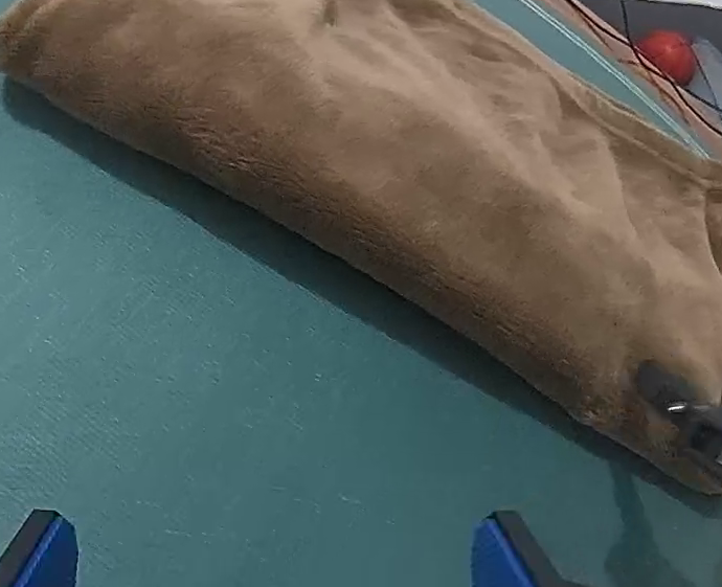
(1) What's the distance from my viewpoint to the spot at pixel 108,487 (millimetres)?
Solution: Its depth is about 188 mm.
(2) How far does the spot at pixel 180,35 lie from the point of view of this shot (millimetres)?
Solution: Its depth is about 237 mm.
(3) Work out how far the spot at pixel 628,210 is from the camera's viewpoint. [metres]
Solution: About 0.354 m from the camera.
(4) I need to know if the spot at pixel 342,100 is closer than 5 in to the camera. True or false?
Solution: false
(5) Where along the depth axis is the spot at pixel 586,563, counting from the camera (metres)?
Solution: Maybe 0.265 m.
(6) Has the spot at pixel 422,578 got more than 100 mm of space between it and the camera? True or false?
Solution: true
